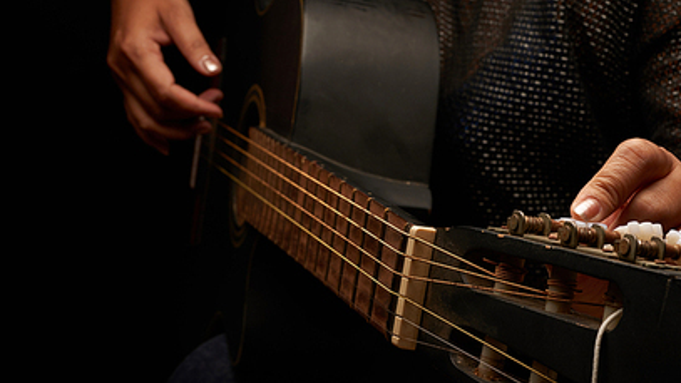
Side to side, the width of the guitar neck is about 2.0 inches.
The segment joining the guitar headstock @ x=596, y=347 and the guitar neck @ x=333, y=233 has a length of 7.5 inches.
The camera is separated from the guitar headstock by 10.5 inches.
